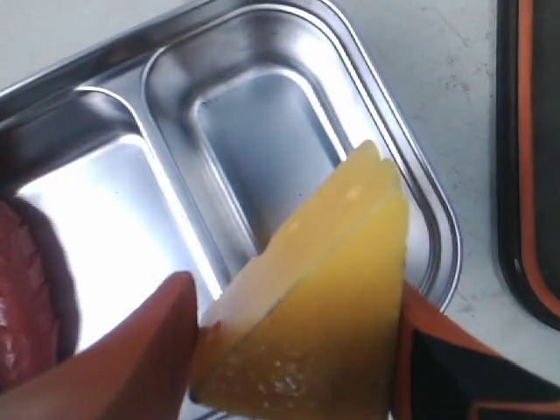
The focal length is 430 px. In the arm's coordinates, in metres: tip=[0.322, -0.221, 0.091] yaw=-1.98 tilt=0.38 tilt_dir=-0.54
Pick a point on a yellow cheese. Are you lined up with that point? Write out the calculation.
Yellow cheese: pixel (318, 306)
Where the gripper would land: (284, 305)
Offset right in the image: about 0.006 m
Offset up in the image: about 0.007 m
Image right, in the arm's axes = (cos(yaw), sin(yaw)) = (cos(-1.98), sin(-1.98)) = (-0.398, -0.917)
Image up, in the arm's axes = (-sin(yaw), cos(yaw)) = (0.917, -0.398)
Move = offset right * image right + offset up * image up = 0.006 * (-0.398, -0.917) + 0.007 * (0.917, -0.398) = (0.004, -0.008) m
New position = tip + move = (0.322, -0.221) + (0.004, -0.008) = (0.326, -0.229) m
Distance to move = sqrt(0.004^2 + (-0.008)^2) = 0.009 m
Lined up (within 0.02 m)? 0.009 < 0.02, so yes
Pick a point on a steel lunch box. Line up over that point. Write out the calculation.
Steel lunch box: pixel (434, 230)
Where the gripper would land: (284, 305)
Offset right in the image: about 0.060 m
Offset up in the image: about 0.018 m
Image right, in the arm's axes = (cos(yaw), sin(yaw)) = (cos(-1.98), sin(-1.98)) = (-0.398, -0.917)
Image up, in the arm's axes = (-sin(yaw), cos(yaw)) = (0.917, -0.398)
Move = offset right * image right + offset up * image up = 0.060 * (-0.398, -0.917) + 0.018 * (0.917, -0.398) = (-0.007, -0.062) m
New position = tip + move = (0.322, -0.221) + (-0.007, -0.062) = (0.315, -0.283) m
Distance to move = sqrt((-0.007)^2 + (-0.062)^2) = 0.062 m
Lined up before moving (within 0.02 m)? 0.062 >= 0.02, so no
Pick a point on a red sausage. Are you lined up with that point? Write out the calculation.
Red sausage: pixel (20, 297)
Where the gripper would land: (284, 305)
Offset right in the image: about -0.113 m
Offset up in the image: about -0.014 m
Image right, in the arm's axes = (cos(yaw), sin(yaw)) = (cos(-1.98), sin(-1.98)) = (-0.398, -0.917)
Image up, in the arm's axes = (-sin(yaw), cos(yaw)) = (0.917, -0.398)
Move = offset right * image right + offset up * image up = -0.113 * (-0.398, -0.917) + (-0.014) * (0.917, -0.398) = (0.032, 0.109) m
New position = tip + move = (0.322, -0.221) + (0.032, 0.109) = (0.354, -0.112) m
Distance to move = sqrt(0.032^2 + 0.109^2) = 0.114 m
Lined up (within 0.02 m)? 0.114 >= 0.02, so no
